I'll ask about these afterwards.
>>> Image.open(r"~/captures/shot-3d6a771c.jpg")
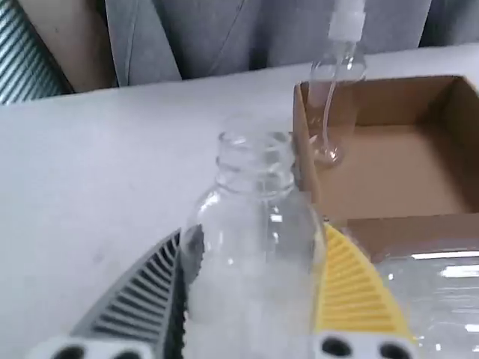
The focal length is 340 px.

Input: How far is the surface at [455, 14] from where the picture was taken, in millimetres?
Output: It's roughly 458 millimeters from the lens.
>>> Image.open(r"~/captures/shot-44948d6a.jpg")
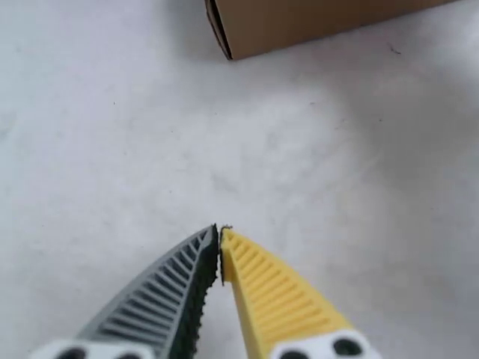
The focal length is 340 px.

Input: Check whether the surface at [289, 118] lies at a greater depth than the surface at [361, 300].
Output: yes
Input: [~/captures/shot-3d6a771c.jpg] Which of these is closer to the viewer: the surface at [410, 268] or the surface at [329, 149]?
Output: The surface at [410, 268] is closer.
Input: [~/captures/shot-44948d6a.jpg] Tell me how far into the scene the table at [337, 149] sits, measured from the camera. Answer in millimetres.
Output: 174 millimeters or so.
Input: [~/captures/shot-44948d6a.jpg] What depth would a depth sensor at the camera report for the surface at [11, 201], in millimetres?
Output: Close to 199 millimeters.
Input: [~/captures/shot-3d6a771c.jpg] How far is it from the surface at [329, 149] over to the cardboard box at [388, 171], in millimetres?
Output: I get 64 millimeters.
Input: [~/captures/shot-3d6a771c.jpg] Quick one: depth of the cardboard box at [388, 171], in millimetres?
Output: 347 millimeters from the camera.
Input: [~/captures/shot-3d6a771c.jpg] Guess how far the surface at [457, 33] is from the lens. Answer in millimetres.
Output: Approximately 476 millimeters.
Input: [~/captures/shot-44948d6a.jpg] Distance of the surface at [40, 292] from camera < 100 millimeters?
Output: no
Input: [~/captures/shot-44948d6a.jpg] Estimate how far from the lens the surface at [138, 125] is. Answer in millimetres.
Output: 204 millimeters, roughly.
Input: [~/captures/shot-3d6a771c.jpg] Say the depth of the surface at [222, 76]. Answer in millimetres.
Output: It's about 526 millimeters away.
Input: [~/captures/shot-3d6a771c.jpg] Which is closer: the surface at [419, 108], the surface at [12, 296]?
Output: That would be the surface at [12, 296].
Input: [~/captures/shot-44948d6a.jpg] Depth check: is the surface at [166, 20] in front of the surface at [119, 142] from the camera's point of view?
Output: no
